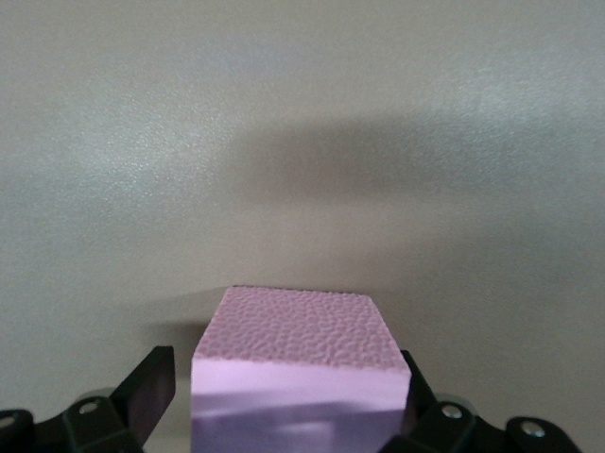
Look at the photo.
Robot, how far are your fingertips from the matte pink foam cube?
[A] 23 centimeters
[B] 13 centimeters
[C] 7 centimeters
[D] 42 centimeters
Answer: C
